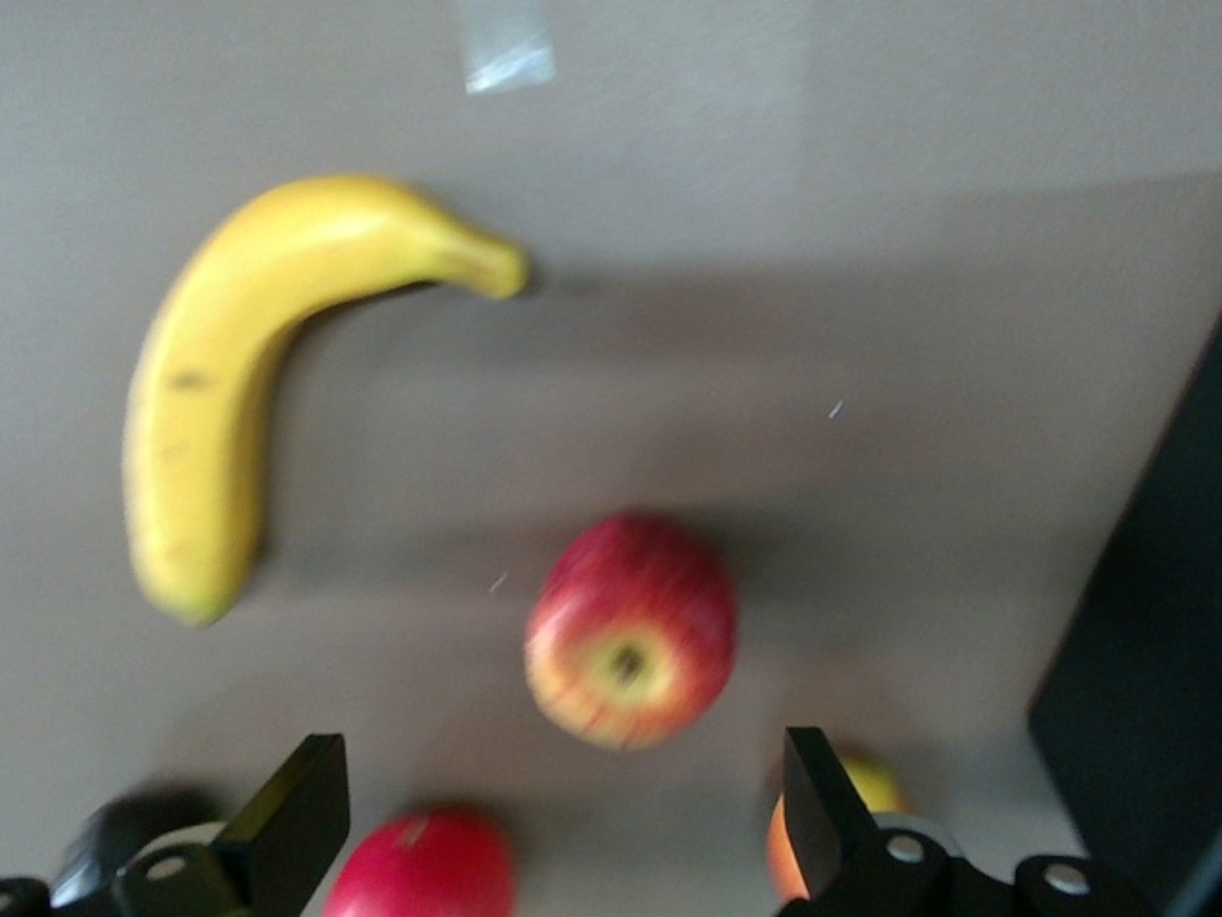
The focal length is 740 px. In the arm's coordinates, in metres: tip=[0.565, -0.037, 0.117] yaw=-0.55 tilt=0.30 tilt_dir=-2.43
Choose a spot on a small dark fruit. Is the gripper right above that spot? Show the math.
Small dark fruit: pixel (126, 831)
Going straight down, the gripper lands at: (605, 579)
Error right in the picture ≈ -0.209 m
Error up in the picture ≈ -0.136 m
Picture right, in the arm's axes = (cos(yaw), sin(yaw)) = (cos(-0.55), sin(-0.55)) = (0.853, -0.523)
Picture up, in the arm's axes = (-sin(yaw), cos(yaw)) = (0.523, 0.853)
Move = error right * picture right + error up * picture up = -0.209 * (0.853, -0.523) + (-0.136) * (0.523, 0.853) = (-0.249, -0.007) m
Target = tip + move = (0.565, -0.037) + (-0.249, -0.007) = (0.316, -0.044) m
Distance to move = sqrt((-0.249)^2 + (-0.007)^2) = 0.249 m
Lined up (within 0.02 m)? 0.249 >= 0.02, so no
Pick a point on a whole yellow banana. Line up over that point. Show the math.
Whole yellow banana: pixel (230, 363)
Going straight down, the gripper lands at: (605, 579)
Error right in the picture ≈ -0.119 m
Error up in the picture ≈ 0.066 m
Picture right, in the arm's axes = (cos(yaw), sin(yaw)) = (cos(-0.55), sin(-0.55)) = (0.853, -0.523)
Picture up, in the arm's axes = (-sin(yaw), cos(yaw)) = (0.523, 0.853)
Move = error right * picture right + error up * picture up = -0.119 * (0.853, -0.523) + 0.066 * (0.523, 0.853) = (-0.067, 0.119) m
Target = tip + move = (0.565, -0.037) + (-0.067, 0.119) = (0.498, 0.082) m
Distance to move = sqrt((-0.067)^2 + 0.119^2) = 0.137 m
Lined up to begin with (within 0.02 m)? 0.137 >= 0.02, so no
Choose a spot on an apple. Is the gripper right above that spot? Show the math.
Apple: pixel (631, 654)
Going straight down, the gripper lands at: (605, 579)
Error right in the picture ≈ 0.008 m
Error up in the picture ≈ -0.019 m
Picture right, in the arm's axes = (cos(yaw), sin(yaw)) = (cos(-0.55), sin(-0.55)) = (0.853, -0.523)
Picture up, in the arm's axes = (-sin(yaw), cos(yaw)) = (0.523, 0.853)
Move = error right * picture right + error up * picture up = 0.008 * (0.853, -0.523) + (-0.019) * (0.523, 0.853) = (-0.003, -0.020) m
Target = tip + move = (0.565, -0.037) + (-0.003, -0.020) = (0.562, -0.057) m
Distance to move = sqrt((-0.003)^2 + (-0.020)^2) = 0.02022 m
Lined up (within 0.02 m)? 0.02022 >= 0.02, so no
